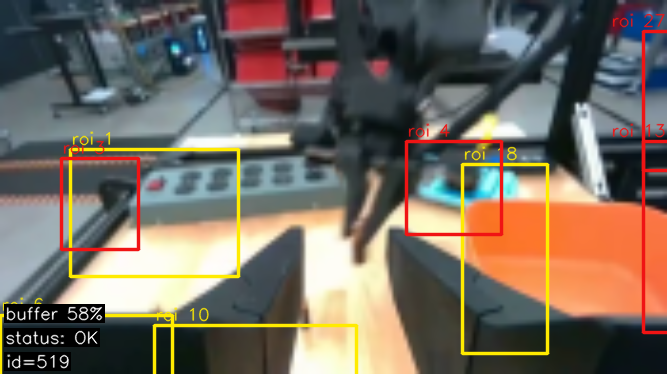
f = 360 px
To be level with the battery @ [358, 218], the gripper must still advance 20.7 centimeters.
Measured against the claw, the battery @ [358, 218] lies right.
